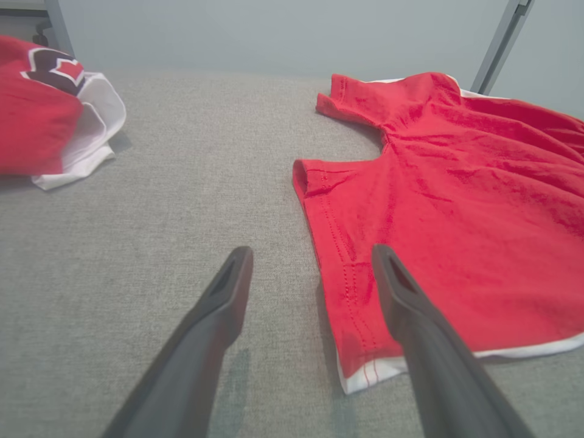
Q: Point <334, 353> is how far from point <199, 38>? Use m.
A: 0.639
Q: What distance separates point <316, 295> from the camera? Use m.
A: 0.163
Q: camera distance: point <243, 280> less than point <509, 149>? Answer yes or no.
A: Yes.
